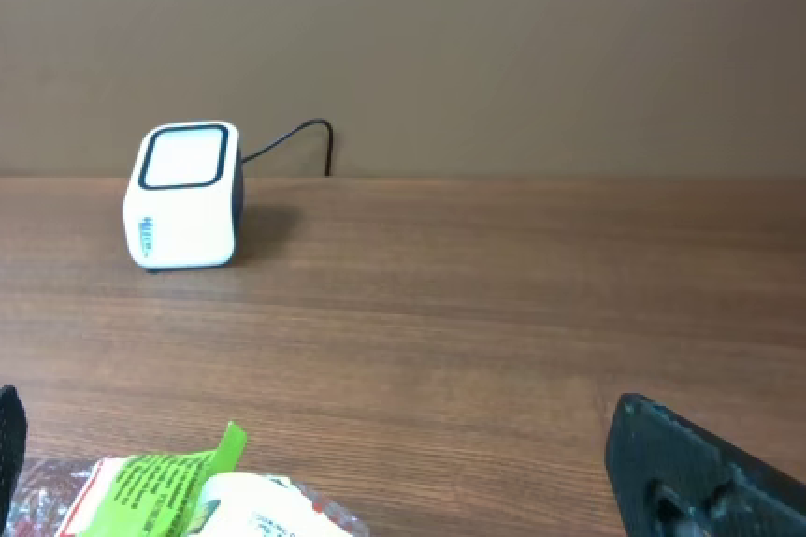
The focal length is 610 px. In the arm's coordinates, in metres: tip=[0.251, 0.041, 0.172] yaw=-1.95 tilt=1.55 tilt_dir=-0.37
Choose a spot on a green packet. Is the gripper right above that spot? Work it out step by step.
Green packet: pixel (137, 500)
Spot straight below the gripper: below the picture
Offset right in the picture ≈ -0.090 m
Offset up in the picture ≈ 0.106 m
Picture right, in the arm's axes = (cos(yaw), sin(yaw)) = (cos(-1.95), sin(-1.95)) = (-0.370, -0.929)
Picture up, in the arm's axes = (-sin(yaw), cos(yaw)) = (0.929, -0.370)
Move = offset right * picture right + offset up * picture up = -0.090 * (-0.370, -0.929) + 0.106 * (0.929, -0.370) = (0.132, 0.044) m
Target = tip + move = (0.251, 0.041) + (0.132, 0.044) = (0.383, 0.085) m
Distance to move = sqrt(0.132^2 + 0.044^2) = 0.139 m
Lined up (within 0.02 m)? 0.139 >= 0.02, so no
